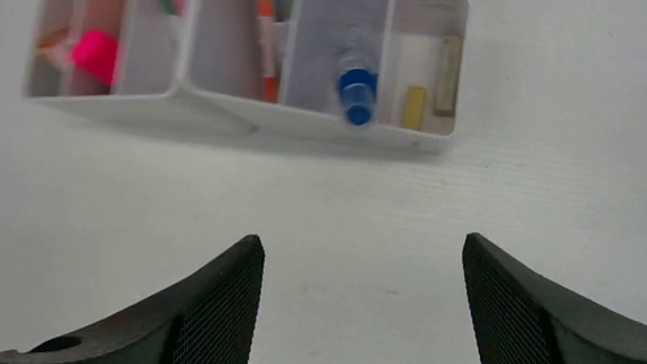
Measured sideways from the fingers, the position of the white organiser box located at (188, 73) is 9 cm left.
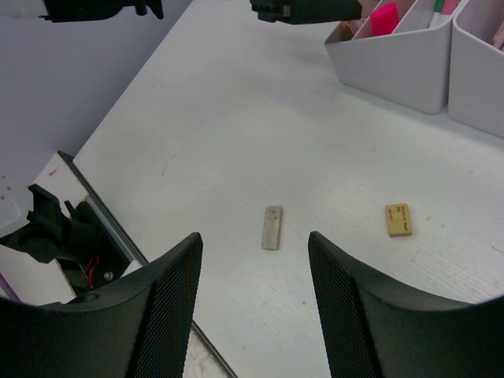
Measured sideways from the fingers, the position of the white organiser box located at (402, 67) is 15 cm right.
